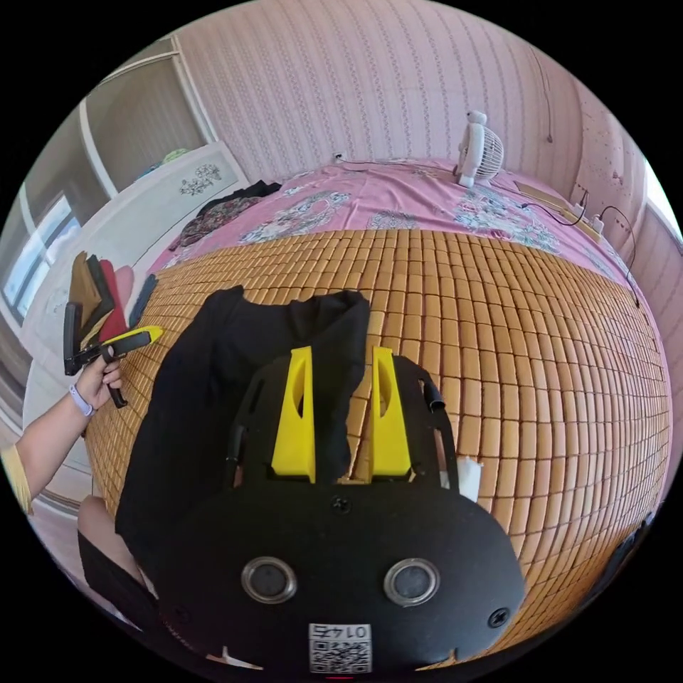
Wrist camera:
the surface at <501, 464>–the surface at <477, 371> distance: 4.5 inches
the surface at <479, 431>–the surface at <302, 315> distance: 11.3 inches
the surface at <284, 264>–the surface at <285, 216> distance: 14.3 inches
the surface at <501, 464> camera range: 5.9 inches
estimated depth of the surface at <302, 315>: 12.1 inches
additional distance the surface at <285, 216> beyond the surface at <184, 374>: 13.4 inches
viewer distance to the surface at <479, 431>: 7.0 inches
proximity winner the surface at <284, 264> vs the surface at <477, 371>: the surface at <477, 371>
